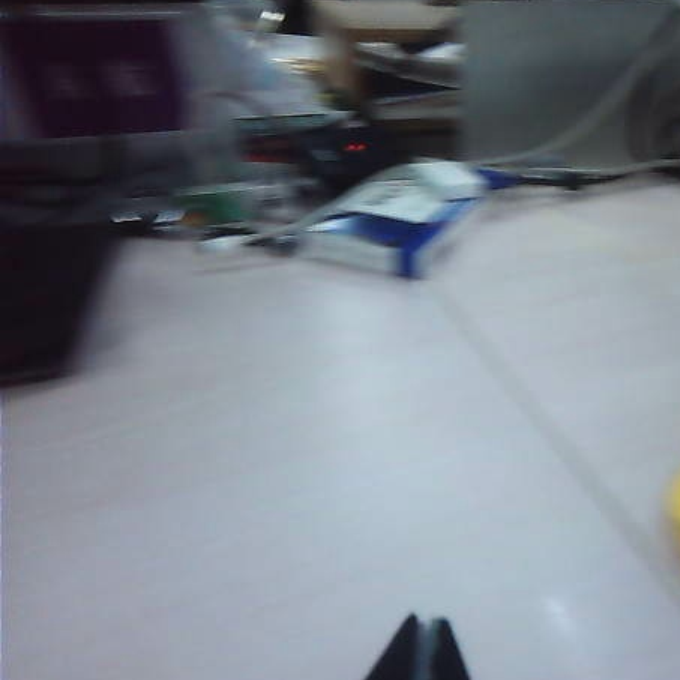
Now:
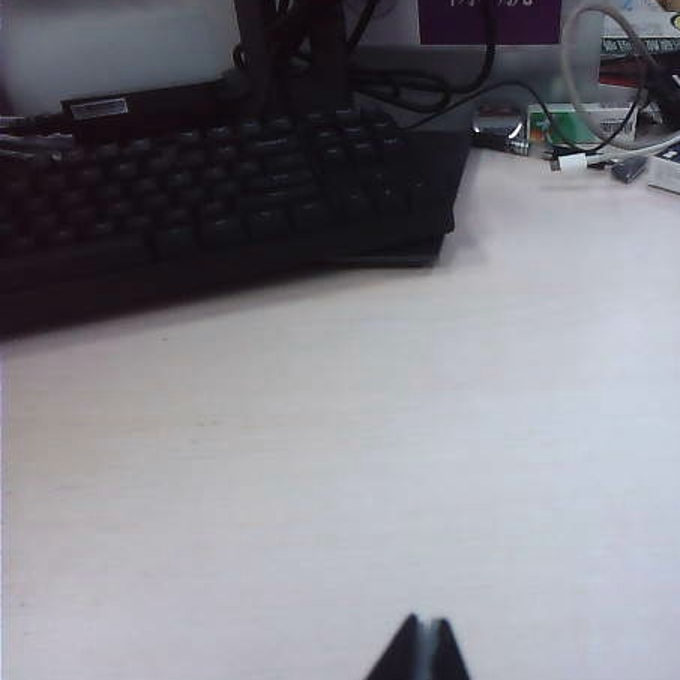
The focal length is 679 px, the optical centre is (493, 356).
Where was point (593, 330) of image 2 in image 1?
[248, 417]
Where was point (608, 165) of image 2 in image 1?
[262, 243]
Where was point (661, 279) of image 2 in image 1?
[318, 352]
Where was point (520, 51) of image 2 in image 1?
[155, 138]
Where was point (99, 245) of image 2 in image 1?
out of view
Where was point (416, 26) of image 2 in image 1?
[19, 121]
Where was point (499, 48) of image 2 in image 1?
[128, 137]
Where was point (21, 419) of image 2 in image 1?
out of view
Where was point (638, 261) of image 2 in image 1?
[296, 337]
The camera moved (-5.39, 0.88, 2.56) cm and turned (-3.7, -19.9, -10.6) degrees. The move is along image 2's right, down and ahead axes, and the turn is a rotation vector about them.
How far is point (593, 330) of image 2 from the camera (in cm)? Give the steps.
Match in image 1: (248, 417)
Lens distortion: small
Corrected for the turn = (248, 417) rotated by (3.7, 19.9, 10.6) degrees = (490, 348)
Parallax in x = 490 - 593 = -103 px
Pixels from centre = 490 - 493 = -3 px
Depth = (focal length * move right - pixels from centre * move ahead) / parallax = (679 * (-5.39) - (-3) * 2.56) / (-103) = (-3659.81 - (-7.68)) / (-103) = -3652.13 / (-103) = 35.5 cm
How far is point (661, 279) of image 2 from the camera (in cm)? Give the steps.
Match in image 1: (318, 352)
Lens distortion: small
Corrected for the turn = (318, 352) rotated by (3.7, 19.9, 10.6) degrees = (564, 299)
Parallax in x = 564 - 661 = -97 px
Pixels from centre = 564 - 493 = 71 px
Depth = (focal length * move right - pixels from centre * move ahead) / parallax = (679 * (-5.39) - 71 * 2.56) / (-97) = (-3659.81 - 181.76) / (-97) = -3841.57 / (-97) = 39.6 cm
